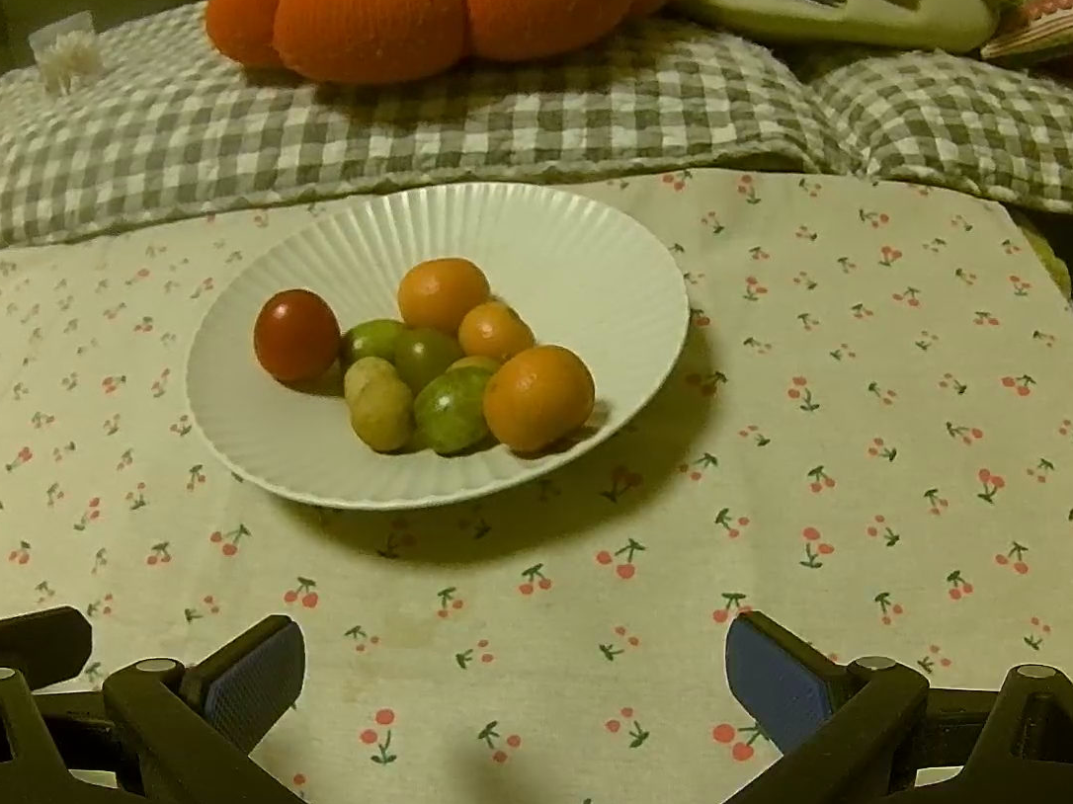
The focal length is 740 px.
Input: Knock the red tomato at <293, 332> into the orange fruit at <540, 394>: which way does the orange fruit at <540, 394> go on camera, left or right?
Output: right
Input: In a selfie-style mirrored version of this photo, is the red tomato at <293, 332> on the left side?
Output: no
